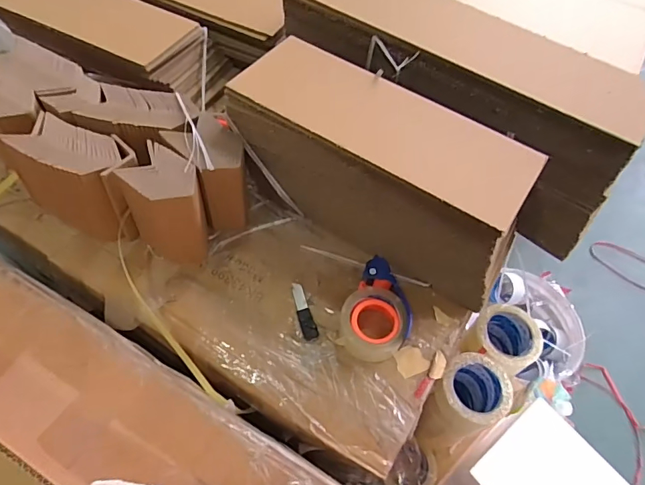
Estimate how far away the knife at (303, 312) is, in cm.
71.9
